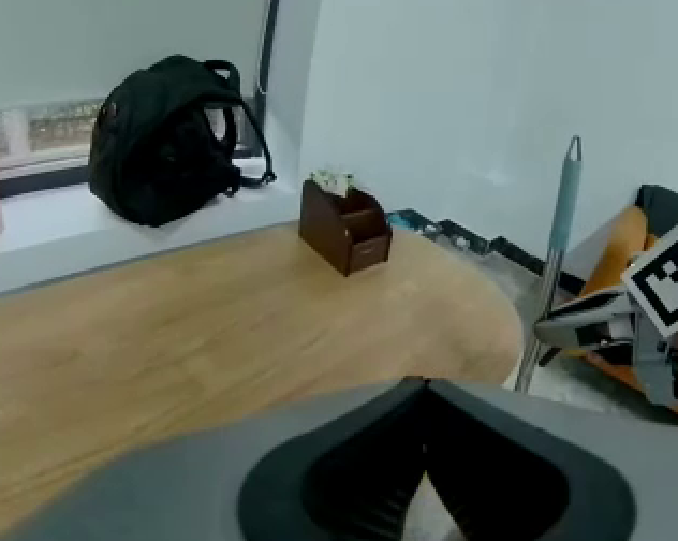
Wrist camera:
Input: Which is nearest the camera out of the surface at <483, 91> and the surface at <183, 228>? Return JSON.
Output: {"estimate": "surface at <183, 228>"}
Input: the depth at the surface at <181, 65>? Use centimetres. No need to be exact. Return JSON.
Output: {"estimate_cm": 68}
Input: Is the separation between the surface at <228, 110> and the camera under 200 centimetres? Return JSON.
Output: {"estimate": true}
Input: What depth would a depth sensor at the camera report for the surface at <500, 149>? Use centimetres. No need to be exact. Return JSON.
Output: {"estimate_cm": 137}
Input: How far away from the viewer does the surface at <470, 338> sit? Use centimetres. No need to be exact. Return JSON.
Output: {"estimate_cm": 46}
Input: Checking: how far is the surface at <398, 76> from my camera right now? Use centimetres. No need to be exact. Return JSON.
Output: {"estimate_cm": 92}
Input: What distance separates the surface at <483, 91> from the surface at <228, 110>? Use centimetres. No need to be exact. Return JSON.
Output: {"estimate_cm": 106}
